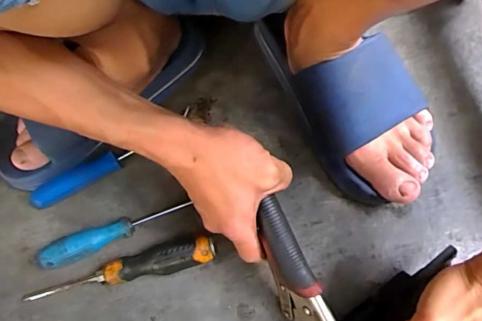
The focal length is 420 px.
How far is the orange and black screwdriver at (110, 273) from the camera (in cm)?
41.8
